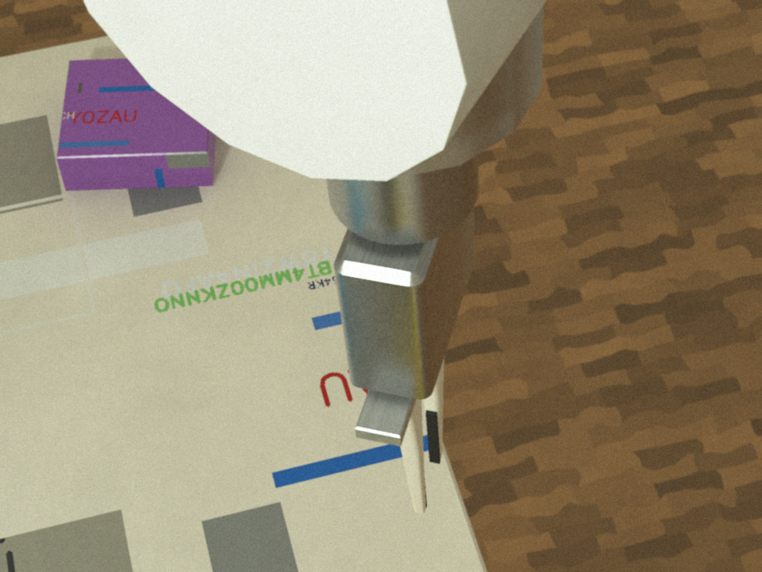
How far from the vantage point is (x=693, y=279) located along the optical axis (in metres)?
1.984

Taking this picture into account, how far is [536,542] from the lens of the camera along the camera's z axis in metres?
1.764

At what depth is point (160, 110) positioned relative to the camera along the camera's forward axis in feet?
2.832

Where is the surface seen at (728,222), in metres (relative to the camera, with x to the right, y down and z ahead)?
(0.465, -0.085, 2.040)

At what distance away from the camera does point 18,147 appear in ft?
2.913

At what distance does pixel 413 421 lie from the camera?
20.36 inches

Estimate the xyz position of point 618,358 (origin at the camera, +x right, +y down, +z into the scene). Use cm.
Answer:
(29.9, 9.1, 191.3)

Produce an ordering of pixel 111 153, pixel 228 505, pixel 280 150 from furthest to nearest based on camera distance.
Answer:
pixel 111 153, pixel 228 505, pixel 280 150

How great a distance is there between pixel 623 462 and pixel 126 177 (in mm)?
1094

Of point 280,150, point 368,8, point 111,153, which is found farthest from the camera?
point 111,153

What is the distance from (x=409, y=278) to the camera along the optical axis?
1.454ft

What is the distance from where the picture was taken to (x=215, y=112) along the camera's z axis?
0.377 meters

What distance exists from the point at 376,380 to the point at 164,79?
14.5 centimetres

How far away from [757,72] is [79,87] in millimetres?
1522

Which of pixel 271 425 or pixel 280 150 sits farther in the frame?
pixel 271 425

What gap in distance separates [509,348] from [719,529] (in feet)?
1.134

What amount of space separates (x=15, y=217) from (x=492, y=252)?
121.3 cm

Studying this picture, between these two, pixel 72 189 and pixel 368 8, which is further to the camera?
pixel 72 189

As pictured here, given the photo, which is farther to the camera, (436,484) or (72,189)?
(72,189)

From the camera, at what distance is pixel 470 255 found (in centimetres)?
51.3

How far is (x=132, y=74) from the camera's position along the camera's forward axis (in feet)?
2.889

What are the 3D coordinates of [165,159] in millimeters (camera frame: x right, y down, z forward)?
(-120, -71, 847)
